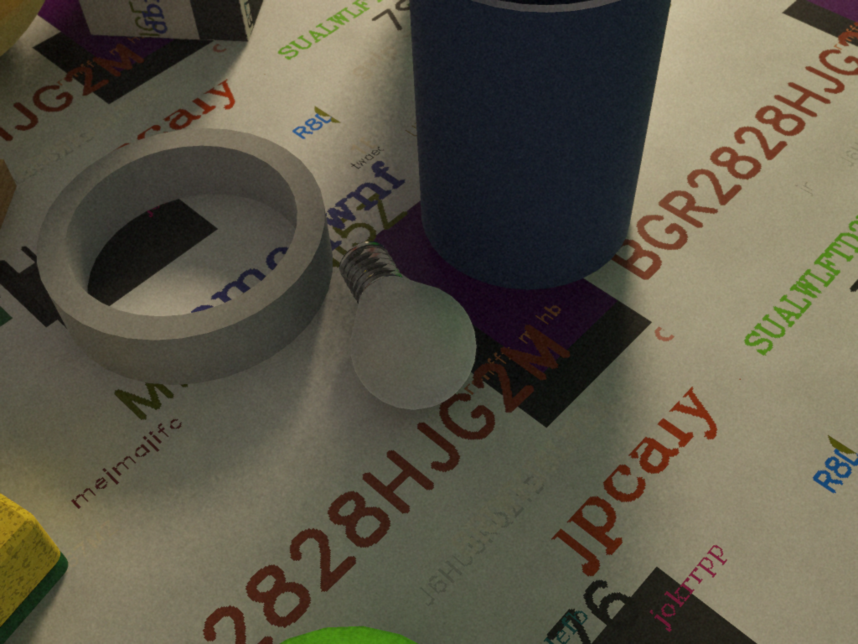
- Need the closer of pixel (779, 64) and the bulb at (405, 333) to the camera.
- The bulb at (405, 333)
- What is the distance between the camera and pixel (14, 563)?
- 256 millimetres
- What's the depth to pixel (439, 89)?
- 286 millimetres
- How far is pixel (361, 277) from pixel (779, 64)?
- 210 millimetres
